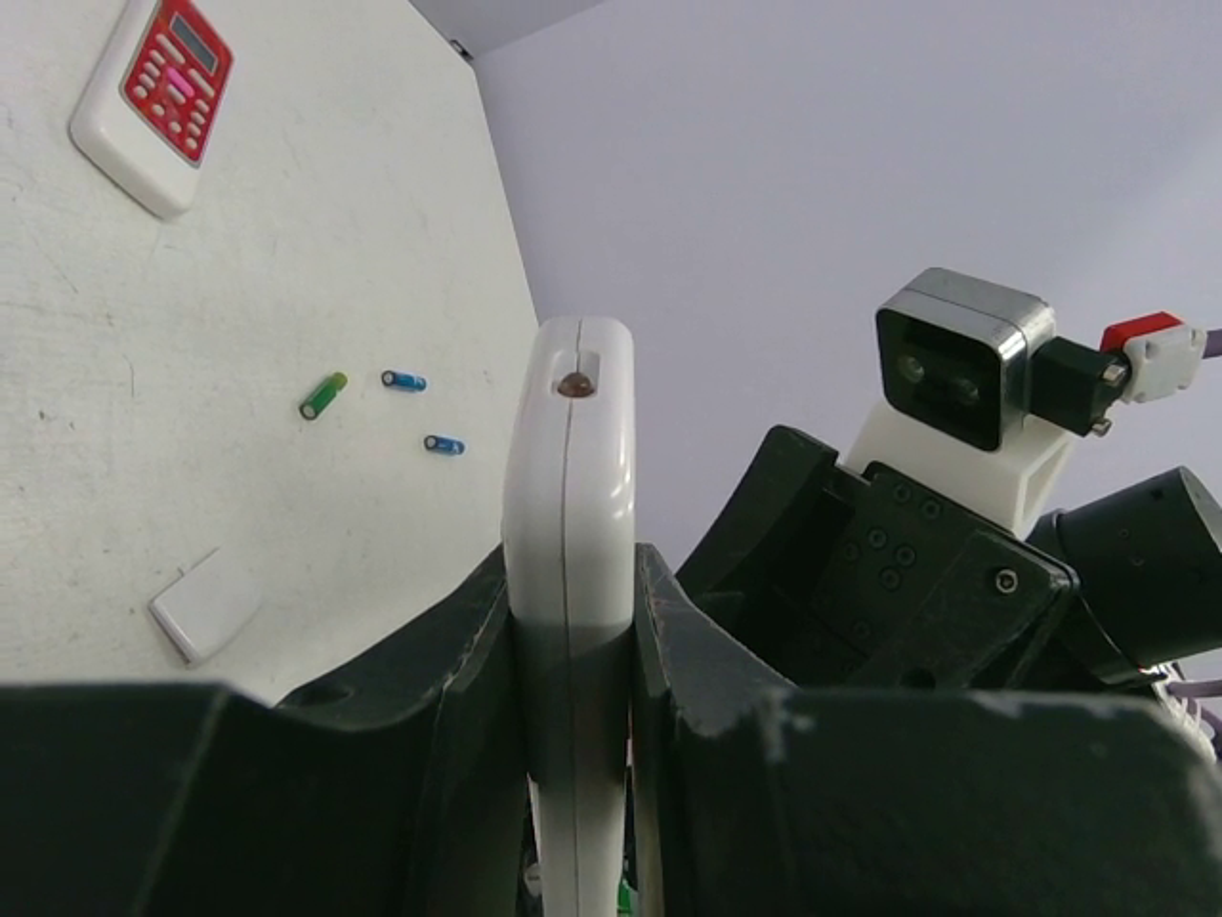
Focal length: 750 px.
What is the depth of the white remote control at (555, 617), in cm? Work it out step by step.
Actual span ≈ 1.5 cm
Edges: (512, 617), (631, 617)
Span in the image = 631 - 512 = 119 px
Depth = focal length · actual span / span in the image = 750 · 1.5 / 119 = 9.5 cm
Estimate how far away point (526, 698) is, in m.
0.103
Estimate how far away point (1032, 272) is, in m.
0.746
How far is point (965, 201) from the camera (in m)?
0.760
